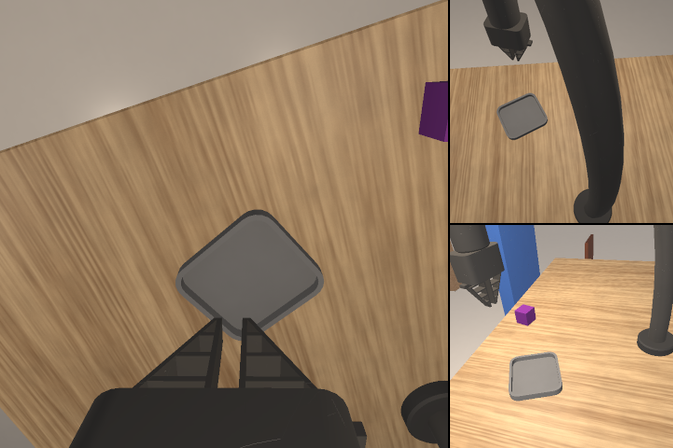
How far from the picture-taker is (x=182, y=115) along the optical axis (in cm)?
28.5

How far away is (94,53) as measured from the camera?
0.93 metres

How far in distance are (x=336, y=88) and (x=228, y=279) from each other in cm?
20.5

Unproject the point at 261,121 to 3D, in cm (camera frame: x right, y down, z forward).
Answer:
(3.3, -8.7, 28.1)

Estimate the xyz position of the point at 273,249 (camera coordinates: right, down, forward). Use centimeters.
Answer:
(5.1, 2.4, 32.5)

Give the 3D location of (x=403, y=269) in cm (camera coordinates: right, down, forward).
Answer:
(18.7, 4.7, 32.6)

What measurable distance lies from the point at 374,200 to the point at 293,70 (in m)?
0.14

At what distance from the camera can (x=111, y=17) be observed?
0.89 metres

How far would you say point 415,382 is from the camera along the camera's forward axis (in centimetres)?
38.5

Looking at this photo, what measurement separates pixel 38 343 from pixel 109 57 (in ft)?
2.62

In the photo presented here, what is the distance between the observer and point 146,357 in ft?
1.30

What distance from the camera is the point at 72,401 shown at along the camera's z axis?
0.43 meters

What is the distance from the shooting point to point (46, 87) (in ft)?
3.19

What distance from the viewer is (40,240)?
344 mm

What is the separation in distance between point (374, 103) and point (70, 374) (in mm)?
442

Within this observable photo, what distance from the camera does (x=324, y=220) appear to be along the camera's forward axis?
1.024 ft
